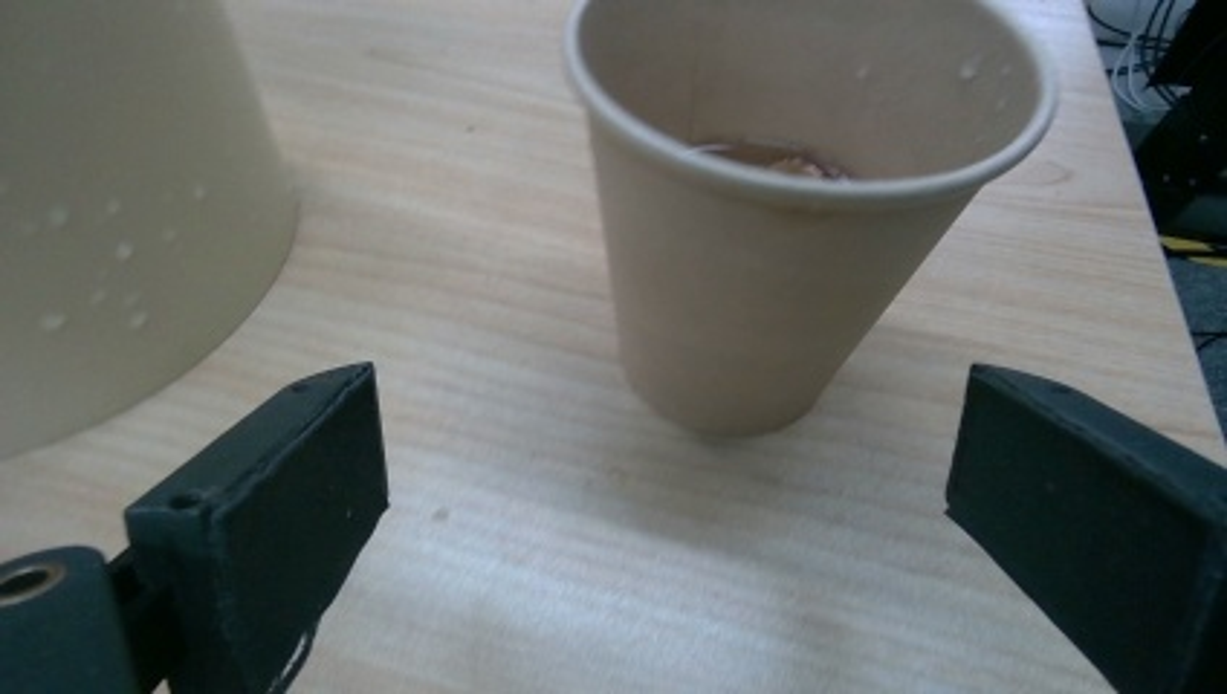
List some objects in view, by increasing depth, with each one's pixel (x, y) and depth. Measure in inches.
1. brown paper cup: [739, 293], 3.9 in
2. large beige container: [149, 206], 5.2 in
3. white cable: [1124, 82], 50.7 in

